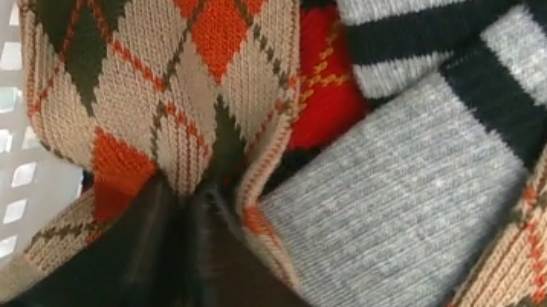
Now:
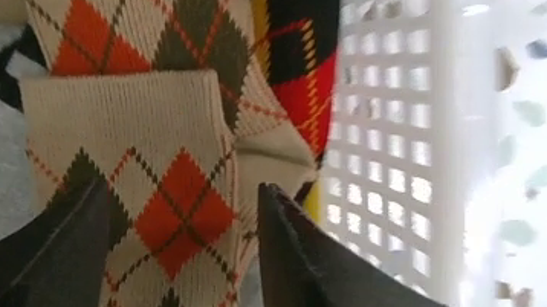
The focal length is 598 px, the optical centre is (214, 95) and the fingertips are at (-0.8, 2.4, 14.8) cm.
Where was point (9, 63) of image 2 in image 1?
[499, 23]
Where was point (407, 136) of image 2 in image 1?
out of view
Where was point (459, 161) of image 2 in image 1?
out of view
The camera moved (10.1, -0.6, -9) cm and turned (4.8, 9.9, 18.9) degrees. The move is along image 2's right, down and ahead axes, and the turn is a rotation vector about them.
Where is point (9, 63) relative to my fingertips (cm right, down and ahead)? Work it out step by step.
Same point in image 1: (499, 23)
Lens distortion: small
Without the rotation = (499, 23) rotated by (-4.8, -9.9, -18.9) degrees = (353, 10)
Disparity in x = 353 − 9 = 344 px
Pixels from centre = 353 − 214 = 139 px
Depth = (focal length × move right − pixels from centre × move ahead) / disparity = (598 × 10.1 − 139 × (-9)) / 344 = (6039.8 − (-1251)) / 344 = 7290.8 / 344 = 21.2 cm
Right of the camera = (x − centre x) × depth / focal length = (9 − 214) × 21.2 / 598 = -7.3 cm
Down from the camera = (y − centre y) × depth / focal length = (63 − 95) × 21.2 / 598 = -1.1 cm
From the fingertips = (right, down, depth) − fingertips = (-7.3, -1.1, 21.2) − (-0.8, 2.4, 14.8) = (-6.5, -3.5, 6.4) cm
Would closing now pinch that exact spot? no
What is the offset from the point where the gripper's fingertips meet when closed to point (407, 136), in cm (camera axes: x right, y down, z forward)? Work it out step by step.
Same point in image 1: out of view, so can't triangulate
Depth ≈ 17.1 cm
Right of the camera = (x − centre x) × depth / focal length = (407 − 214) × 17.1 / 598 = 5.5 cm
Down from the camera = (y − centre y) × depth / focal length = (136 − 95) × 17.1 / 598 = 1.2 cm
From the fingertips = (right, down, depth) − fingertips = (5.5, 1.2, 17.1) − (-0.8, 2.4, 14.8) = (6.3, -1.2, 2.3) cm
Would closing now pinch that exact spot? no
